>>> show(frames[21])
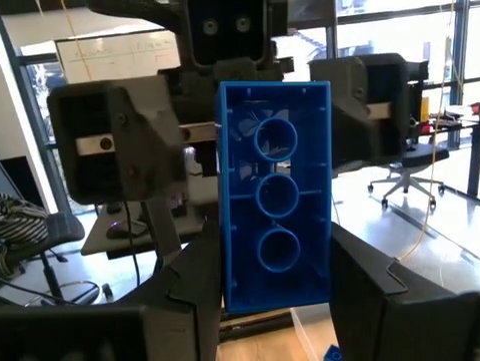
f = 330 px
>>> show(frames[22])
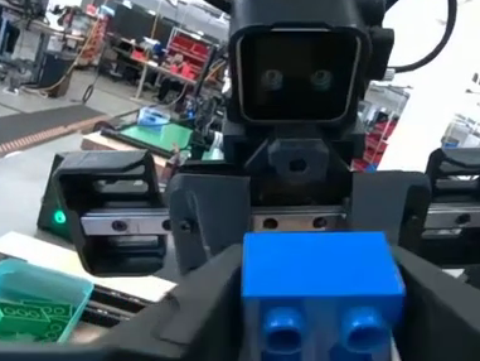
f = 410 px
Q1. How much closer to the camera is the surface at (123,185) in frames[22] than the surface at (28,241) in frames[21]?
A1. 1.454 m

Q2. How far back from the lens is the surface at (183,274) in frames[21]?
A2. 0.070 m

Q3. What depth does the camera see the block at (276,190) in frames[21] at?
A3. 0.094 m

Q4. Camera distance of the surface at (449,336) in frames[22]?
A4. 0.069 m

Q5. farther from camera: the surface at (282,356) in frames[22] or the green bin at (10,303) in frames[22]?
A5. The green bin at (10,303) in frames[22]

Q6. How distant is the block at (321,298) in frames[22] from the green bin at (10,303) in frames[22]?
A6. 0.622 m

